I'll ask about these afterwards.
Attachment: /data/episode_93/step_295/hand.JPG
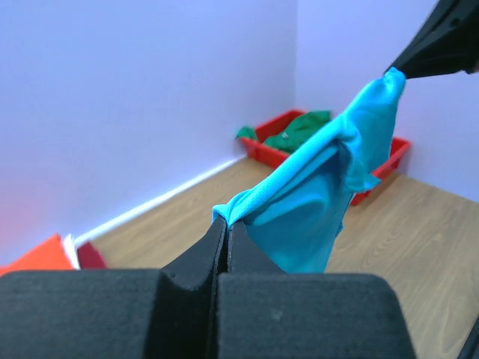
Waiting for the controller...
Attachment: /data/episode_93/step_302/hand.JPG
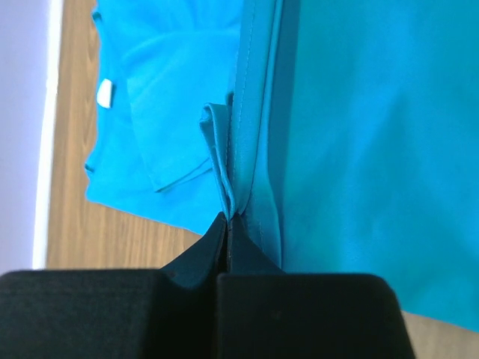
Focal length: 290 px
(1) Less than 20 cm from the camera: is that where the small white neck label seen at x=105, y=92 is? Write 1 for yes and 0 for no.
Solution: 0
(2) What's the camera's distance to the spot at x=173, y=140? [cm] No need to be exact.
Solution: Approximately 26 cm.
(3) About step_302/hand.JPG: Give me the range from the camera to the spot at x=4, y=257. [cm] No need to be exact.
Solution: Approximately 37 cm.
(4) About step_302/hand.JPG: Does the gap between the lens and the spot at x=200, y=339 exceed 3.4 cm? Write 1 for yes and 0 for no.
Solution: 1
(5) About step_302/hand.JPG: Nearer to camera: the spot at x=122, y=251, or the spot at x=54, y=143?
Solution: The spot at x=122, y=251.
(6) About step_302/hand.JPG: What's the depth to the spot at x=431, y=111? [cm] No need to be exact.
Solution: Approximately 15 cm.
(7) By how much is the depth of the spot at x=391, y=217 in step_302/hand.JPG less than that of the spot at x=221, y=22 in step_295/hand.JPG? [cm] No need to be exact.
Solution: 60 cm.
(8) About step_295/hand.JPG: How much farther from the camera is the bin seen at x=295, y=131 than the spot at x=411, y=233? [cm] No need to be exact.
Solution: Approximately 38 cm.
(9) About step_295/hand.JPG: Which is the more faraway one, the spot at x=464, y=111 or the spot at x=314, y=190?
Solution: The spot at x=464, y=111.
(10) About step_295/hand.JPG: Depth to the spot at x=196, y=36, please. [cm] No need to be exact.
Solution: Approximately 73 cm.
